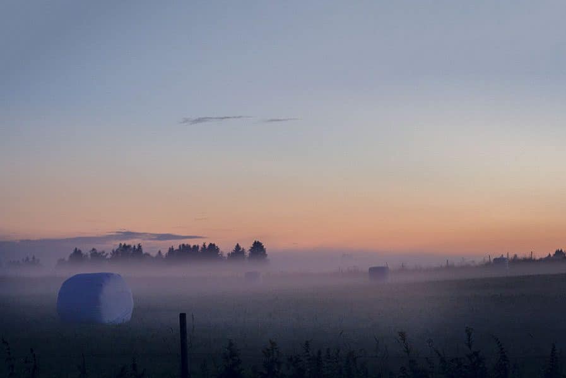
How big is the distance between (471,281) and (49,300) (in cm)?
3654

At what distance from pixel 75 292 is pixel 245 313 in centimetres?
900

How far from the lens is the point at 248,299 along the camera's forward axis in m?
55.8

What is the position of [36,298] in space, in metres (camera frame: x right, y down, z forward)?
(-23.03, 10.19, 66.15)

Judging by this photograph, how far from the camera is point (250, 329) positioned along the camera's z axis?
27428 millimetres

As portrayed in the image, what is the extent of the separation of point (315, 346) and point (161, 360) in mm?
5016

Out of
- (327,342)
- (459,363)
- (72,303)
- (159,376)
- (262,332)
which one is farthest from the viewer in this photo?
(72,303)

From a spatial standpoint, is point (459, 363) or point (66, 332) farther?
point (66, 332)

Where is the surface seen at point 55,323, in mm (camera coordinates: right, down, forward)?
(-10710, 6337, 33224)

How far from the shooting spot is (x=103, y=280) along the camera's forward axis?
1430 inches

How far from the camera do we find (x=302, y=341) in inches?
876

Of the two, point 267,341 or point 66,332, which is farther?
point 66,332

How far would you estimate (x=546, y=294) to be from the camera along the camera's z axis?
42.3m

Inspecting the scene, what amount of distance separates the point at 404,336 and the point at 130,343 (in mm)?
12450

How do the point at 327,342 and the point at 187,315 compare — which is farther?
the point at 187,315

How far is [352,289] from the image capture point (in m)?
63.1

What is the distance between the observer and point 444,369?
38.1 feet

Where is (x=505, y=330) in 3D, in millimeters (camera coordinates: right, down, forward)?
(8018, 5080, 25531)

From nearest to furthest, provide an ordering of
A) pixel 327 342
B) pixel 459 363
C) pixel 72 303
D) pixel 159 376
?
1. pixel 459 363
2. pixel 159 376
3. pixel 327 342
4. pixel 72 303

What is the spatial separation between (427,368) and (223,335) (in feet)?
35.8

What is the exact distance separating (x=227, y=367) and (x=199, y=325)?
18.0m

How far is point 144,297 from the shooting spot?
228 feet

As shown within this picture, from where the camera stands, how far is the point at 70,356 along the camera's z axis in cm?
1986
